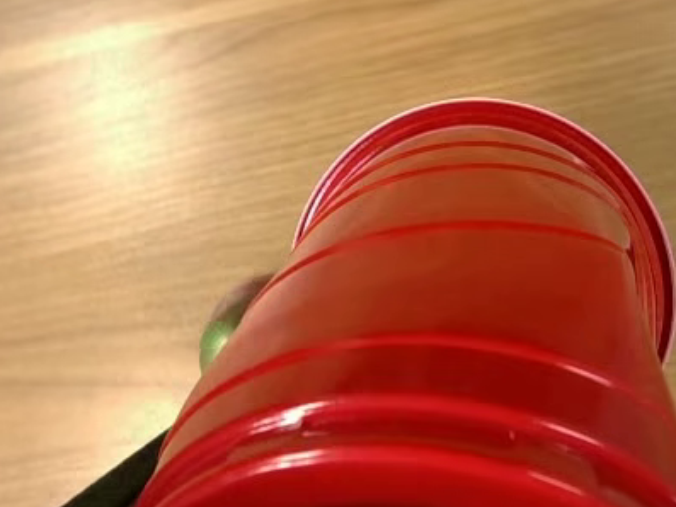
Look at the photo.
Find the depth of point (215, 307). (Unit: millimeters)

The depth is 311 mm.

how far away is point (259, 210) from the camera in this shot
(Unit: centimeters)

That's 30.9 cm.

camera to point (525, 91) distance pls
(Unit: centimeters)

Approximately 28.6 cm.

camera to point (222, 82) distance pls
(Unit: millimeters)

Maybe 317 mm.

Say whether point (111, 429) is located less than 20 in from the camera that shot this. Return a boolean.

true

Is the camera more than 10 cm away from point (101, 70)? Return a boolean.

true

